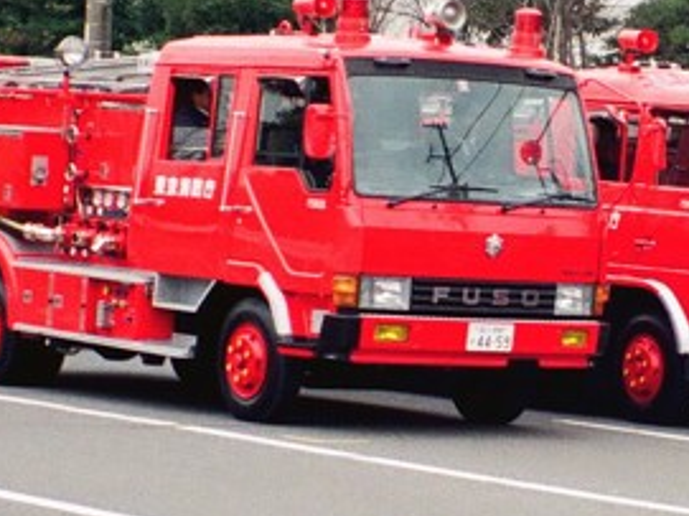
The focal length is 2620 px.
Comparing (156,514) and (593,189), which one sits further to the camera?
(593,189)

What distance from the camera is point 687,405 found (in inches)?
754

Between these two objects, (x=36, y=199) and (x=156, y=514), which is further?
(x=36, y=199)

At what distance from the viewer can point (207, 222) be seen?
58.1 ft

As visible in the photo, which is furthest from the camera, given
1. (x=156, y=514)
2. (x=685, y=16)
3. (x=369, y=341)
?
(x=685, y=16)

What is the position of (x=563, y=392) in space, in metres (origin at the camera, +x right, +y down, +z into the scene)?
(1.67, 1.03, 20.11)

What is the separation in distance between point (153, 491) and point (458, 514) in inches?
61.6

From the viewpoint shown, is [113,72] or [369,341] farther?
[113,72]

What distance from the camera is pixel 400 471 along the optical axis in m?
14.7

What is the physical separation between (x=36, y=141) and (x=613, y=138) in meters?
4.34

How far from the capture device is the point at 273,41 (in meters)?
17.5

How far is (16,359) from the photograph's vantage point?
19.7 m

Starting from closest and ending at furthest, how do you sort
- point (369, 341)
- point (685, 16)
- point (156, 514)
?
point (156, 514) < point (369, 341) < point (685, 16)

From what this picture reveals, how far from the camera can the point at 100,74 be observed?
65.2 feet

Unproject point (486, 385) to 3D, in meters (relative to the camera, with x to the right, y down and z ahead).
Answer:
(0.97, 0.87, 17.99)

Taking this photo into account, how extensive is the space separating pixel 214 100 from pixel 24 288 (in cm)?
253

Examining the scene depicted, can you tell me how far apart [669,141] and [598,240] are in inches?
83.3

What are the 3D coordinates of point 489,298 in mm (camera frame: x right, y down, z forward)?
(935, 262, 16991)

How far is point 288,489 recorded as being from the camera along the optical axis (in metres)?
13.6

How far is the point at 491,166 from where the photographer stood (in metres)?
17.1

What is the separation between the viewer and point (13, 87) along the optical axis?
20721 mm

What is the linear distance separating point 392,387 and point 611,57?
23592mm

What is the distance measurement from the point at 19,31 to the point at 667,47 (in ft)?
58.8
